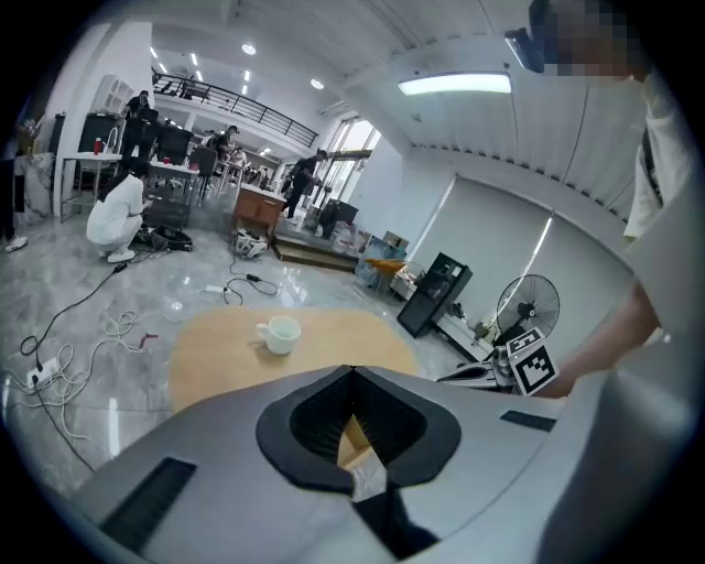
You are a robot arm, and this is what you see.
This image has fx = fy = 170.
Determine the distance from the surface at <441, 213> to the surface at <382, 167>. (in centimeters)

My estimate is 233.4 centimeters.

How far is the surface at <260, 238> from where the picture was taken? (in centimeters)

Close to 209.9 centimeters.

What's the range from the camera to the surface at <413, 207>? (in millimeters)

It's 3389 millimeters away.

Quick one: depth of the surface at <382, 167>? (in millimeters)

4152 millimeters.

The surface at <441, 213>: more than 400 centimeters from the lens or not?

no

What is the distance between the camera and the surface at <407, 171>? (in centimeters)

The camera is 355.1 centimeters from the surface at <407, 171>.

